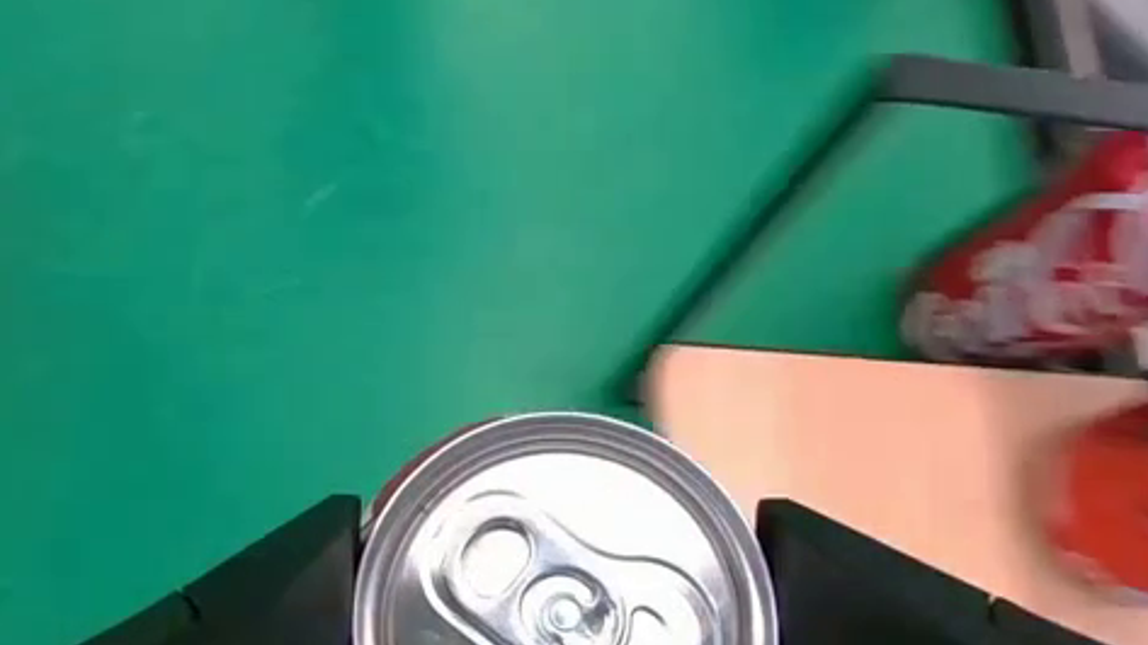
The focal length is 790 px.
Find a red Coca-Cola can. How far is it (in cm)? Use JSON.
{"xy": [1127, 243], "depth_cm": 24.0}
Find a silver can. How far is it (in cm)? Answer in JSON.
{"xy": [566, 638], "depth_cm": 9.5}
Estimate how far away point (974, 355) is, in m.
0.308
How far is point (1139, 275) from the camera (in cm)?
24.4
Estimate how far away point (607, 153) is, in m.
0.353
